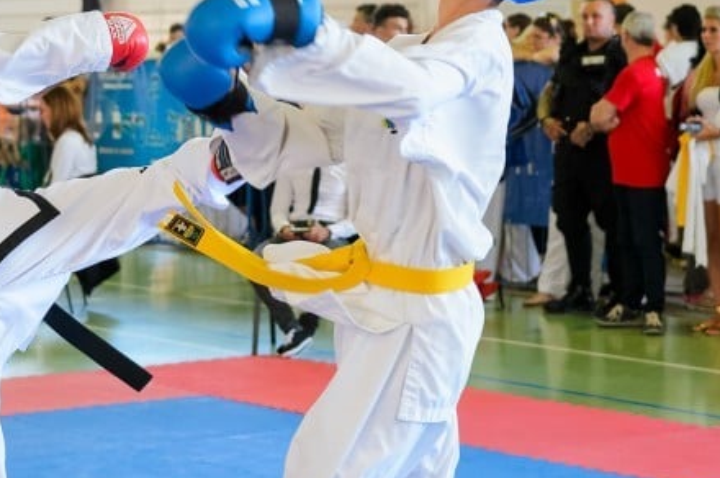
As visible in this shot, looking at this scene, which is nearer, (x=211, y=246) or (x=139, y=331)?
(x=211, y=246)

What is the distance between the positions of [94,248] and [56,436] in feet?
12.2

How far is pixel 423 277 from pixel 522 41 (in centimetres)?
941

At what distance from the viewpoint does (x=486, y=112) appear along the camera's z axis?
3708 mm

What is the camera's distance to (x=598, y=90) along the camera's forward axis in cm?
1142

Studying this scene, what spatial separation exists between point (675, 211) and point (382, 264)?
26.9ft

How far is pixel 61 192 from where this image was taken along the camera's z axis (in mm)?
4525

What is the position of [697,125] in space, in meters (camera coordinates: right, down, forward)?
(2.06, -0.69, 10.91)

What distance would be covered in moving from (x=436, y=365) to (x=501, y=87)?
59cm

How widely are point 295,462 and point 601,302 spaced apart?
8416 mm

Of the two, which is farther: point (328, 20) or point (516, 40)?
point (516, 40)

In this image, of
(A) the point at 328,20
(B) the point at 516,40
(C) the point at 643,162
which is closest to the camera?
(A) the point at 328,20

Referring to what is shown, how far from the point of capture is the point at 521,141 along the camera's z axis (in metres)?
12.5

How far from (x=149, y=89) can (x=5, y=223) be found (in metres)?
10.7

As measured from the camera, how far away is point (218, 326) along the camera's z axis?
1164 cm

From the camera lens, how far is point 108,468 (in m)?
7.35

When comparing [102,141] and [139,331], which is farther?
[102,141]

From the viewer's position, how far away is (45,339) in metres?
11.2

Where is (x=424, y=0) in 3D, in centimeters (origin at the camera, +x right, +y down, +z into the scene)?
(65, -240, 1820)

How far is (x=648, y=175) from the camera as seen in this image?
11.0 m

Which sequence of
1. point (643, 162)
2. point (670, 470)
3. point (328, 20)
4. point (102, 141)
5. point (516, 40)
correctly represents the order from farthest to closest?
point (102, 141) → point (516, 40) → point (643, 162) → point (670, 470) → point (328, 20)

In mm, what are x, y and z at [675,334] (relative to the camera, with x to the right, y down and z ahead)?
(1960, 595, 11094)

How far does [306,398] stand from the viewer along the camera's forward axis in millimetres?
8893
